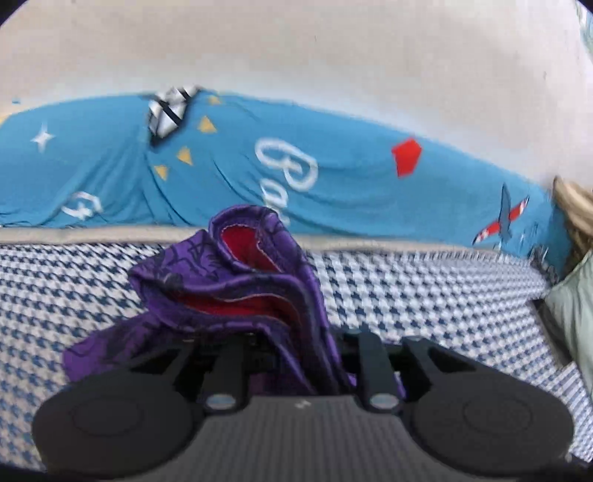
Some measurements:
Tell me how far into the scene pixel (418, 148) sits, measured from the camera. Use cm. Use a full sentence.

In this image, the depth of pixel (418, 148) is roughly 38.9 cm.

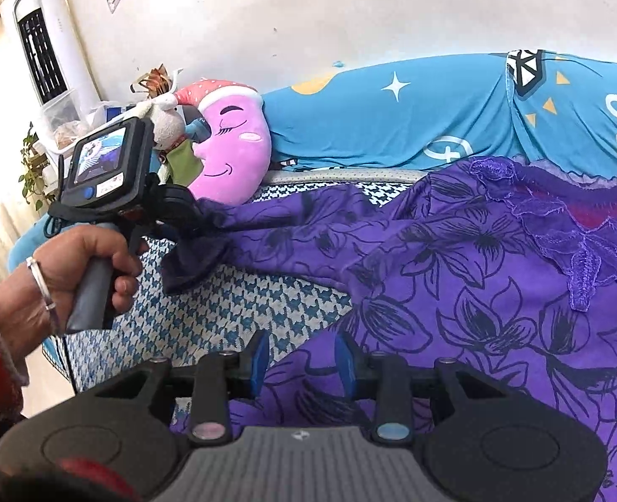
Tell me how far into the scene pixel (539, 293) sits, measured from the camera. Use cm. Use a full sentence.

In this image, the depth of pixel (539, 293) is roughly 19.5 cm.

